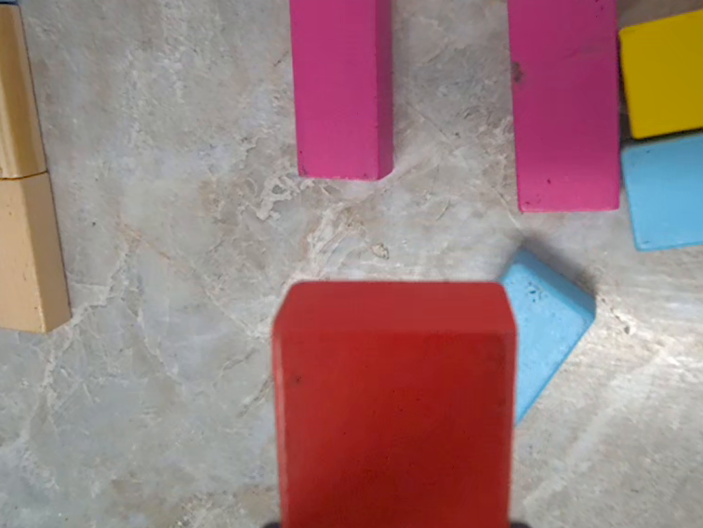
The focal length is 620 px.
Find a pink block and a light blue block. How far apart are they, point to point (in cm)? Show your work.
Pink block: at (561, 13), depth ≈ 17.4 cm
Light blue block: at (555, 308), depth ≈ 19.1 cm
Gap in the image plane ≈ 7.9 cm
Depth gap = 19.1 - 17.4 = 1.7 cm
Straight-line distance = √(gap in the image plane² + depth gap²) = √(7.9² + 1.7²) = 8.1 cm
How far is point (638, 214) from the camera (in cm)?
17.9
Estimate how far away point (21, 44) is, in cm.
24.1
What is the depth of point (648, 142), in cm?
17.9
